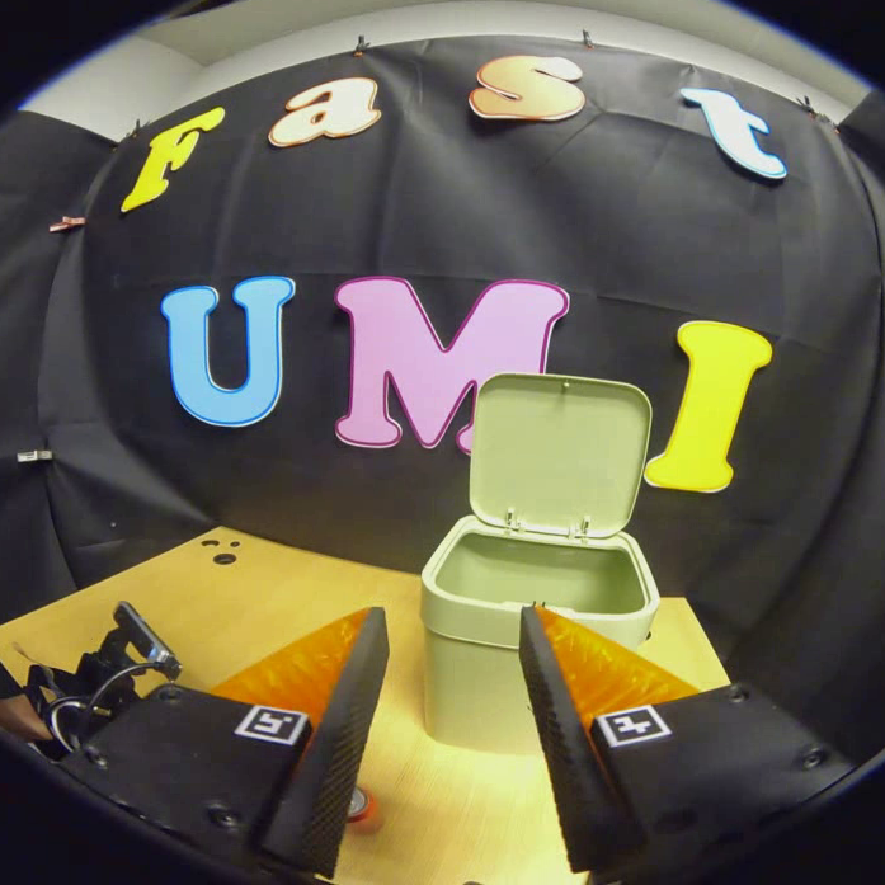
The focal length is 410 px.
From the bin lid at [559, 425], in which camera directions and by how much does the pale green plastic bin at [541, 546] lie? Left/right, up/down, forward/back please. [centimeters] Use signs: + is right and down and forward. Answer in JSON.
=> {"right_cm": -0.9, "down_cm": 16.2, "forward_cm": 3.6}
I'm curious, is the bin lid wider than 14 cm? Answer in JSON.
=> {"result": true}
